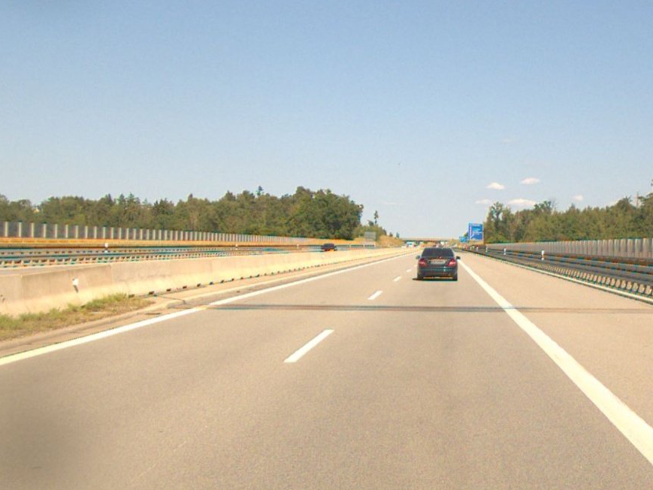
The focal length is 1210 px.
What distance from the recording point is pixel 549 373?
47.6ft

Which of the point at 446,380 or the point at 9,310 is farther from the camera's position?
the point at 9,310

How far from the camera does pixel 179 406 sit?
11.8 meters

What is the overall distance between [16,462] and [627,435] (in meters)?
4.65

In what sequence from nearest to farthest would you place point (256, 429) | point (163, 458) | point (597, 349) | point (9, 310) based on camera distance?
point (163, 458) → point (256, 429) → point (597, 349) → point (9, 310)

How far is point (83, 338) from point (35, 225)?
165 feet

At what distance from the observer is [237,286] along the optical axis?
3885 centimetres

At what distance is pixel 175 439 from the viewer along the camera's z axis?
9.77 metres

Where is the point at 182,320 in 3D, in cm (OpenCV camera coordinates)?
(-285, 144, 2480)

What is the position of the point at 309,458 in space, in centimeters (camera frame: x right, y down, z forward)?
(-11, 146, 883)

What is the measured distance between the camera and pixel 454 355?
17.0 m

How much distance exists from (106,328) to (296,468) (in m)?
14.9

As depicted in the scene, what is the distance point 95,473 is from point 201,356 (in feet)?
28.3

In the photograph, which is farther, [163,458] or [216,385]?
[216,385]

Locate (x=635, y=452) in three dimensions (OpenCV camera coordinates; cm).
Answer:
(231, 149, 890)

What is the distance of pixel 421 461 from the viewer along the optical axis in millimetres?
8658

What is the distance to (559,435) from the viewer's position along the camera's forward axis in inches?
383

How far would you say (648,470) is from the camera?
814 cm

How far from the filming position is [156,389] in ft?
43.2

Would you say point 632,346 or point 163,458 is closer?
point 163,458

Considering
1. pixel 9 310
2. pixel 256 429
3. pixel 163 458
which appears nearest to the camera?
pixel 163 458

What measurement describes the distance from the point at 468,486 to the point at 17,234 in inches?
2425

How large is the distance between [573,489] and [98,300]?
20.2 meters
